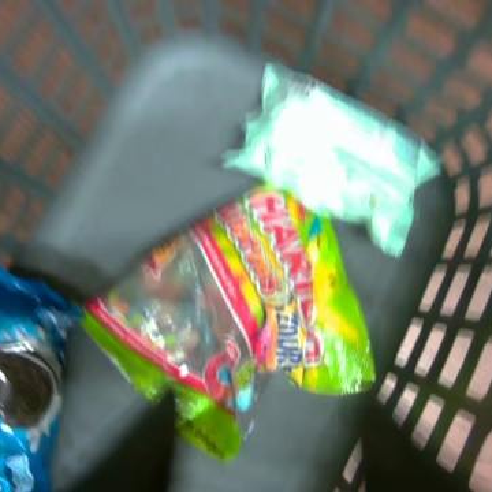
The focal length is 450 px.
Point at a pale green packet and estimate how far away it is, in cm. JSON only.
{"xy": [336, 151], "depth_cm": 26.2}
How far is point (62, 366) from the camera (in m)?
0.254
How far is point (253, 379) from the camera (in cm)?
24.2
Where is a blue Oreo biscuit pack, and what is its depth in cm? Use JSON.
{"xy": [15, 397], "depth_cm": 22.9}
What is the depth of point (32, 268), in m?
0.269
